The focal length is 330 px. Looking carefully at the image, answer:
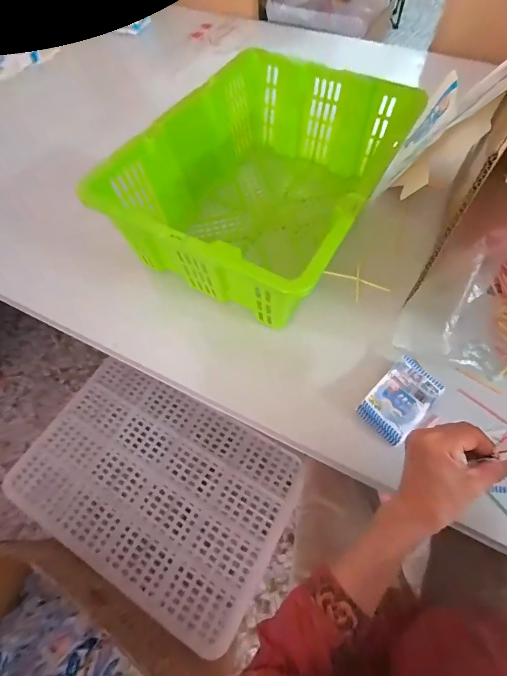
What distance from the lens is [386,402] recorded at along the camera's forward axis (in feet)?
1.446

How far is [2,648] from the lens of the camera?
691 millimetres

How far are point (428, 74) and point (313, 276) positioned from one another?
91.7cm

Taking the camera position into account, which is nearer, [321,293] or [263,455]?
[321,293]

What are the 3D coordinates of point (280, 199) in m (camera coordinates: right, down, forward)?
(0.054, -0.280, 0.669)

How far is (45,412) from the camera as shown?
1085mm

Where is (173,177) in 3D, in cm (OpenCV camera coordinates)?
(-13.8, -27.8, 57.5)

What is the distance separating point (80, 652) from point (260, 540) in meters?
0.448

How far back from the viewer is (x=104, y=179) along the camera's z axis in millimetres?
451

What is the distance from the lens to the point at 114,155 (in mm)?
463

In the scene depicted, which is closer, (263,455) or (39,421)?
(263,455)

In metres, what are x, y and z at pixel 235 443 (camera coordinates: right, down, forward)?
(-0.041, 0.248, 0.777)

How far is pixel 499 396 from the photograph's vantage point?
45.8cm

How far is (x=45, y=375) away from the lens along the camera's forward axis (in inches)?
46.27

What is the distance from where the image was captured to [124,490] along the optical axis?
72.2 cm

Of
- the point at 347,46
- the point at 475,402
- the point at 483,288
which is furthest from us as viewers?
the point at 347,46

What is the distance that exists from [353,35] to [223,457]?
4.273 ft

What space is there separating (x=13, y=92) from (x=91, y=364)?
911 millimetres

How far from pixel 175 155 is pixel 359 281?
374 mm

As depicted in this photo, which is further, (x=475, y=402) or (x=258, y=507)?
(x=258, y=507)

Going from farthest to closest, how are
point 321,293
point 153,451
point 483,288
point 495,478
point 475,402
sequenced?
point 153,451, point 321,293, point 475,402, point 483,288, point 495,478

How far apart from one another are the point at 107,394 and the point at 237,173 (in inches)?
23.98

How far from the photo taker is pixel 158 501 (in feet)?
2.338
